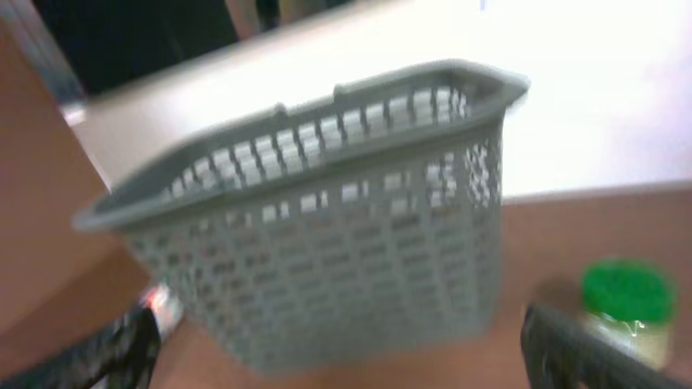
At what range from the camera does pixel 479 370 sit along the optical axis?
37.5cm

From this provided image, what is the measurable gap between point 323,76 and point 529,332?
62.2 cm

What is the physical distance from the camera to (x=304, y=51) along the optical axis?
0.638 meters

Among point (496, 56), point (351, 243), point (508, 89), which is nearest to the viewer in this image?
point (508, 89)

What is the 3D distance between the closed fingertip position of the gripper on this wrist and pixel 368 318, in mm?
312

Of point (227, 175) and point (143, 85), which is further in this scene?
point (143, 85)

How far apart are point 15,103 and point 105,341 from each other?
42.35 inches

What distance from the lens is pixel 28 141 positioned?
2.765 ft

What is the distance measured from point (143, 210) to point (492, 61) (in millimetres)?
531

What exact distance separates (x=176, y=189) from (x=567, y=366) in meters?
0.489

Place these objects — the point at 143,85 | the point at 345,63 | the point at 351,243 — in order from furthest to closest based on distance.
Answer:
the point at 143,85 > the point at 345,63 > the point at 351,243

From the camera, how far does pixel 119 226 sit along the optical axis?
11.82 inches

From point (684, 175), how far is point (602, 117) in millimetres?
163

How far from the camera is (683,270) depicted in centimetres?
41.0

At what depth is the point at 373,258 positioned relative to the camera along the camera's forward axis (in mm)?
339

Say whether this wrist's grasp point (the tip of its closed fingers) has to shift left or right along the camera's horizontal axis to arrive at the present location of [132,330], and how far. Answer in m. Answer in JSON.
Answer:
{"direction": "left", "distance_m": 0.049}

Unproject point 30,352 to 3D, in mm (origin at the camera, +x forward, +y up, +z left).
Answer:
(643, -294, 576)

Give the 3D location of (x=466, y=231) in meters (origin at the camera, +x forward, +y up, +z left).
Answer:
(0.329, -0.036, -0.116)

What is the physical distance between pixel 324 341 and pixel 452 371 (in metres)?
0.146

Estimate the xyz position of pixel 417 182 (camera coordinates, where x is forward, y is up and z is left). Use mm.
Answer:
(292, 9, -62)

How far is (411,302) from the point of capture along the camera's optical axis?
1.231ft

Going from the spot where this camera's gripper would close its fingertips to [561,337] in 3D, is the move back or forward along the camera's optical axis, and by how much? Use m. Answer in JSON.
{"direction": "back", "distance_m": 0.020}

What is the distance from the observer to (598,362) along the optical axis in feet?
0.215

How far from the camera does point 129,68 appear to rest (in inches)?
35.41

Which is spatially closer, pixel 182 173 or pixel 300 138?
pixel 182 173

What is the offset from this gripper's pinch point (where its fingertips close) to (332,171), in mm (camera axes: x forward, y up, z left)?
(183, 52, 8)

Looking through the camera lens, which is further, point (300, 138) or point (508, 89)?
point (300, 138)
